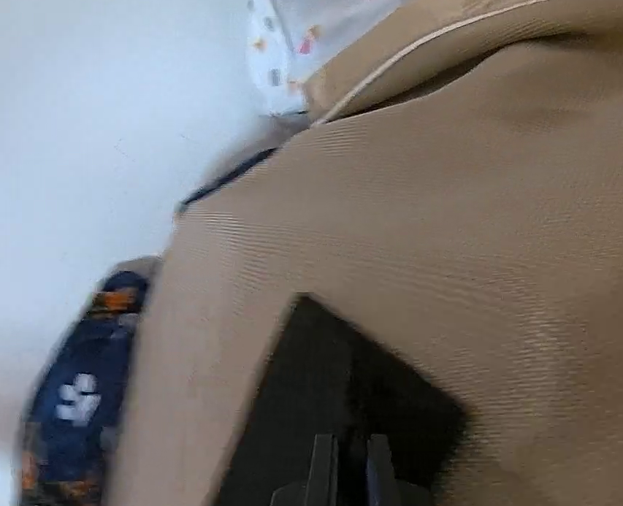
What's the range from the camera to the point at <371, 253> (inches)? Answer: The depth is 9.0 in.
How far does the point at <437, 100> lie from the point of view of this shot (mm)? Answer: I'd say 308 mm.
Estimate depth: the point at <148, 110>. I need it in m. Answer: I'd estimate 0.689 m.
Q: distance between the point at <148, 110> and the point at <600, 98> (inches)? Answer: The distance is about 25.9 in.
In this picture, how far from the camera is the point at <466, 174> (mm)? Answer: The point at <466, 174> sits about 235 mm away.
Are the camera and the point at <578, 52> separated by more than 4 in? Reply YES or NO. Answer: YES
